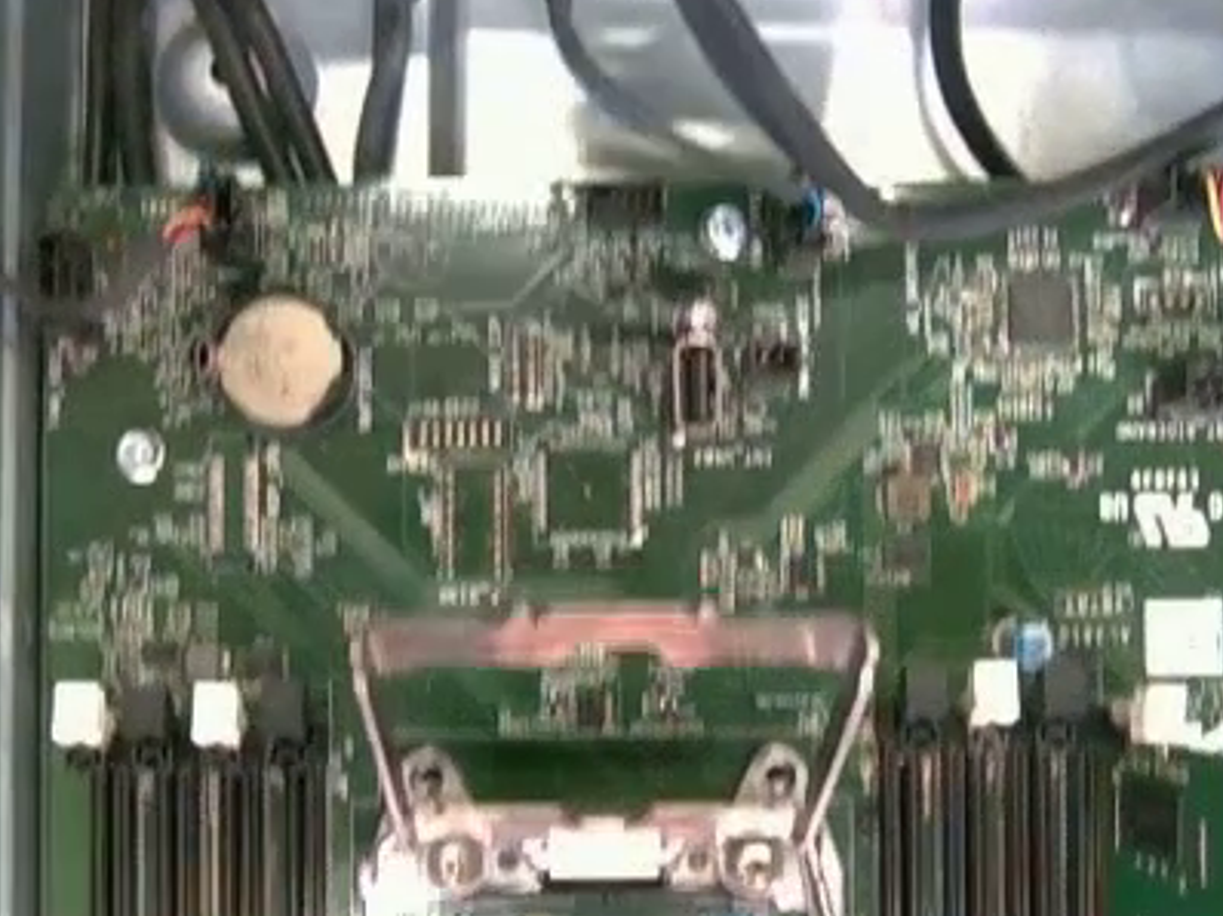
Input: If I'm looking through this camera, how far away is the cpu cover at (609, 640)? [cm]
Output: 18.8 centimeters
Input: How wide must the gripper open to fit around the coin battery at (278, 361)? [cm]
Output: 2.0 centimeters
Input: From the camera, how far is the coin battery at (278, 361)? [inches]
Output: 7.5 inches
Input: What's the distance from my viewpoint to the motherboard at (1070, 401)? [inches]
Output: 7.8 inches
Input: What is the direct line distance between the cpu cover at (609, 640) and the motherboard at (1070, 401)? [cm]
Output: 8.5 centimeters
